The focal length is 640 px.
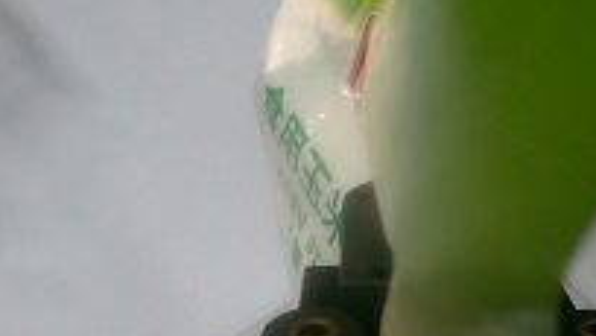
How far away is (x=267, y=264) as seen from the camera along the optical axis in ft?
1.08

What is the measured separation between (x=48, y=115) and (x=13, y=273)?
111mm

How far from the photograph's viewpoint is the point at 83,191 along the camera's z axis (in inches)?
14.79

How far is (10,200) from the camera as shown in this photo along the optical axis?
0.38m

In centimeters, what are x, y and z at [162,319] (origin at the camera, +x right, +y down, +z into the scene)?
(-6.7, 7.6, 32.0)

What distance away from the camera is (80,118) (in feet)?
1.35

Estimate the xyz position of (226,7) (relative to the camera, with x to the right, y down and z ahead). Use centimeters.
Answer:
(-4.8, -11.1, 45.5)

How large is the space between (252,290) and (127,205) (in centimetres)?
9.4

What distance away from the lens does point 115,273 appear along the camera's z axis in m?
0.34

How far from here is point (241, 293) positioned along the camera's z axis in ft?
1.06

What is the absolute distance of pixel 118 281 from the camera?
33.7cm

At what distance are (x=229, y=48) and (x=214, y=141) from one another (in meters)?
0.08

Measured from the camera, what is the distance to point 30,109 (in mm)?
421

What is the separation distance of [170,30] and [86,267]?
0.18 metres

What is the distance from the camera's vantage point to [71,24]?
1.525ft

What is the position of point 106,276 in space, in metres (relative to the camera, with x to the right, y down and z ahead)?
(-0.099, 0.057, 0.340)

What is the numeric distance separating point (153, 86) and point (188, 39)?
0.04 metres
